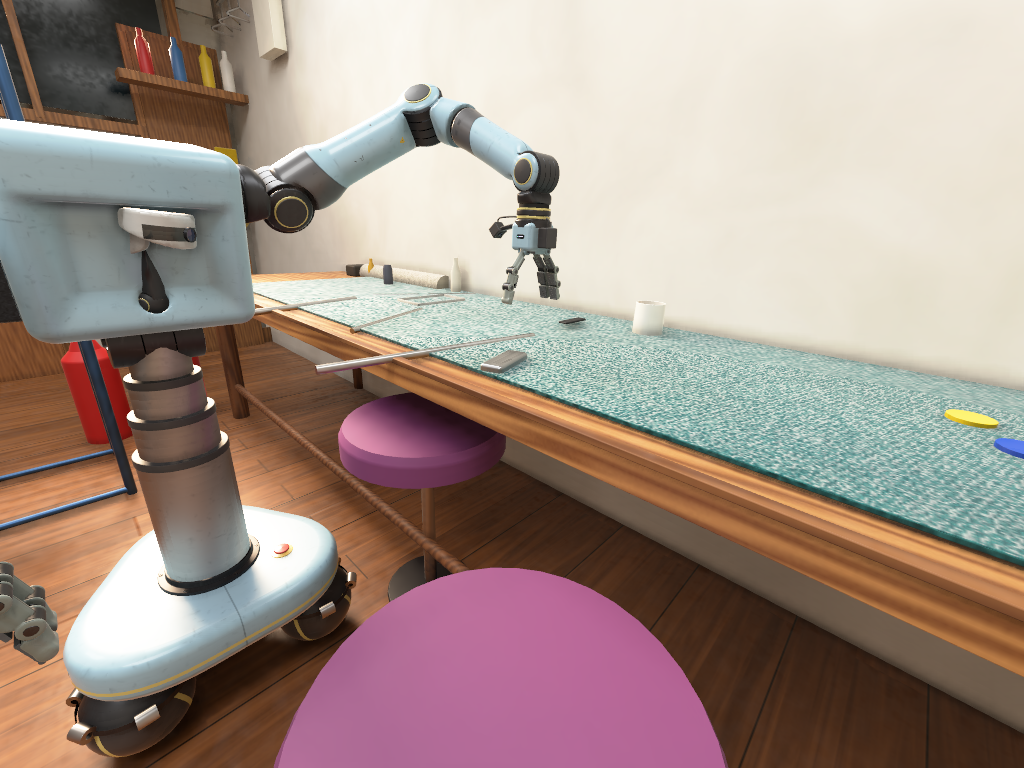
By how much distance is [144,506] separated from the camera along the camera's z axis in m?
1.592

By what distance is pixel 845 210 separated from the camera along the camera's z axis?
0.961 meters

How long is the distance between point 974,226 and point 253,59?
379.1 centimetres

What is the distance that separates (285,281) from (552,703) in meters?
2.079

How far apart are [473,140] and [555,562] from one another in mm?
1214

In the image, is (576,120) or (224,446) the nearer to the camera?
(224,446)

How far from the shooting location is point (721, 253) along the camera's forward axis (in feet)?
3.790

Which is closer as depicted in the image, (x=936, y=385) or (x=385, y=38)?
(x=936, y=385)

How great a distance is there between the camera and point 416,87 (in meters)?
0.863

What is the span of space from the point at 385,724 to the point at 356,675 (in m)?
0.066

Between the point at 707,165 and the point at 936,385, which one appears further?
the point at 707,165

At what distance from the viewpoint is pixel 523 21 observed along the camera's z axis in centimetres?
140.9

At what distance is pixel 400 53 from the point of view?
185.1 cm

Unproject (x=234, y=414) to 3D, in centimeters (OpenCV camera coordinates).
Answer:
(-150.2, 16.5, 231.7)

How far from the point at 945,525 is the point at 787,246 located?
82.3cm

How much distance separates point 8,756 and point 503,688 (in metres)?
1.137

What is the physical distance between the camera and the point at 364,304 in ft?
4.918

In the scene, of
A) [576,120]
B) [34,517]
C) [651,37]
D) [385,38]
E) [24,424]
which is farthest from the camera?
[24,424]

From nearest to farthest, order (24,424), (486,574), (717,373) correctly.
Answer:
(486,574) < (717,373) < (24,424)

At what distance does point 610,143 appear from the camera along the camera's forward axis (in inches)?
51.13

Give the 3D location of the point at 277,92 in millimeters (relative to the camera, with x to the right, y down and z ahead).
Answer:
(-1489, -1851, 2719)

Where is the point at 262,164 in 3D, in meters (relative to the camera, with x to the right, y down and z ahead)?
(-1.826, -1.607, 3.133)

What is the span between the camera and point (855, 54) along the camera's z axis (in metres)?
0.895
